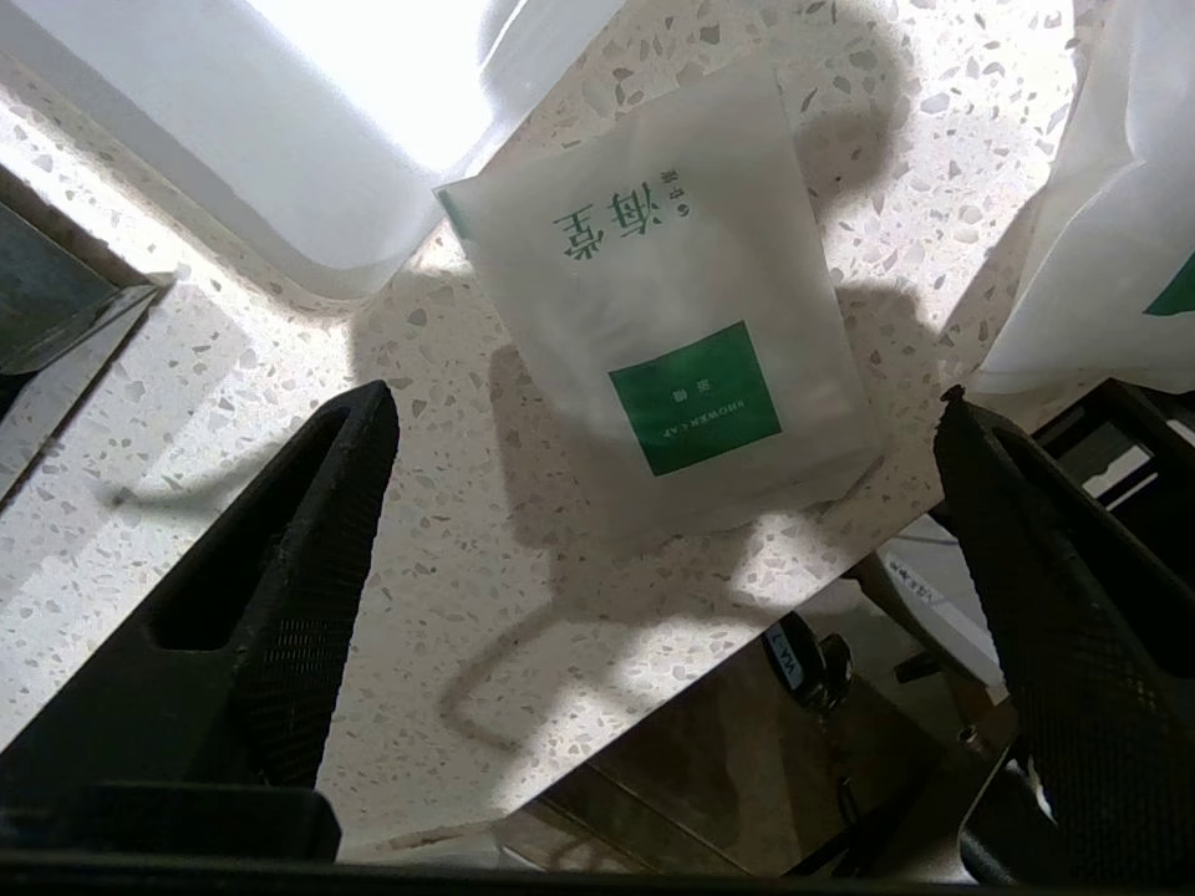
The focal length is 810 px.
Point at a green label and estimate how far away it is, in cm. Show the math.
Position in the image: (696, 400)
Opposite edges: (633, 426), (762, 376)
Size in pixels = sqrt((762 - 633)^2 + (426 - 376)^2) = 138 px
True size: about 2.9 cm
Distance from the camera = focal length * true size / size in pixels = 810 * 2.9 / 138 = 17.0 cm
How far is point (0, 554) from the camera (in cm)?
21.0
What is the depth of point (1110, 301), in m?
0.147
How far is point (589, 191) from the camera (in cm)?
15.0
